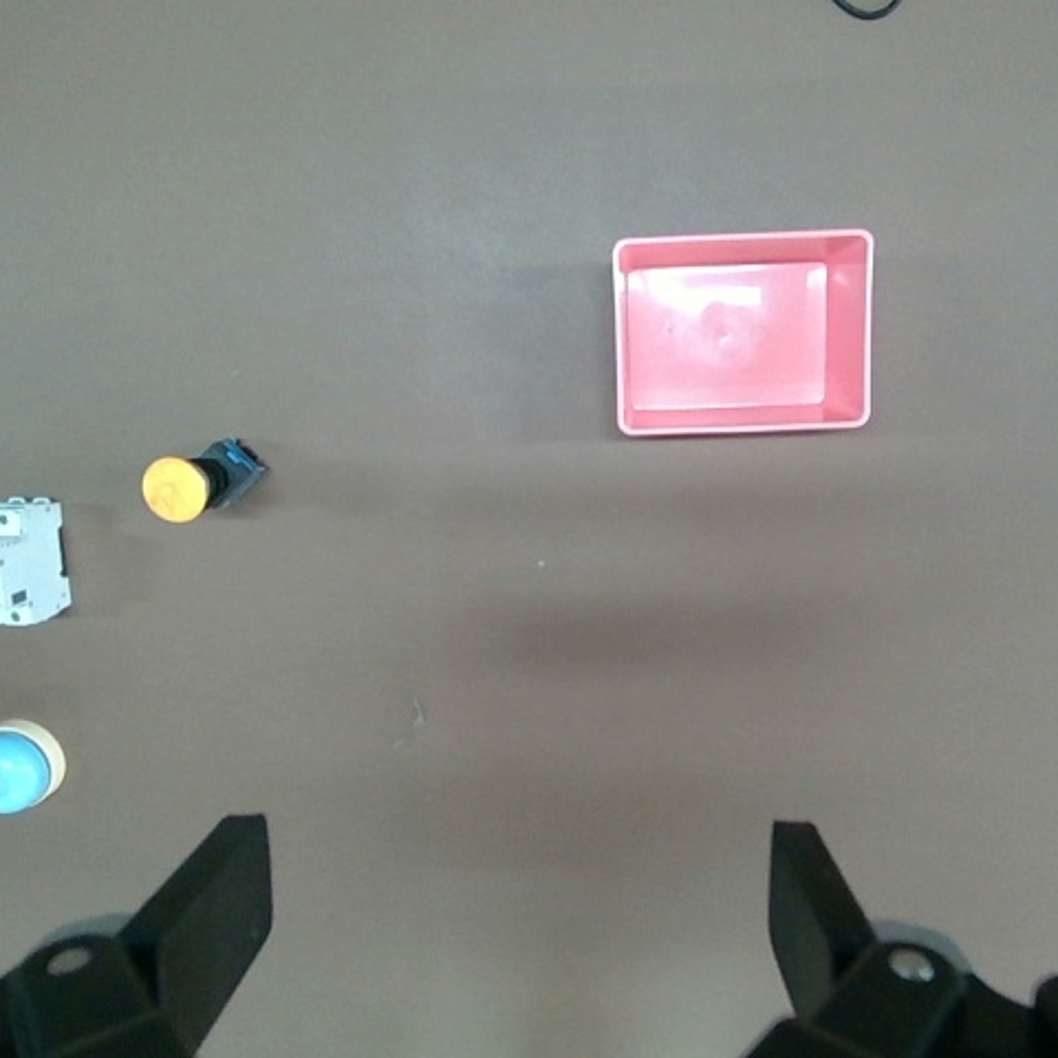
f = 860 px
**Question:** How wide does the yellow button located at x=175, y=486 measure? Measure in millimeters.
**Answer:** 40 mm

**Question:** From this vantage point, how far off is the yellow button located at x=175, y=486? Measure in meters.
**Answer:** 0.494 m

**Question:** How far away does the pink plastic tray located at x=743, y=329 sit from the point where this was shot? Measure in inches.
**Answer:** 21.4 in

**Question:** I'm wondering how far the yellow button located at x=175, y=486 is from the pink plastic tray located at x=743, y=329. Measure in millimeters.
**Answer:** 358 mm

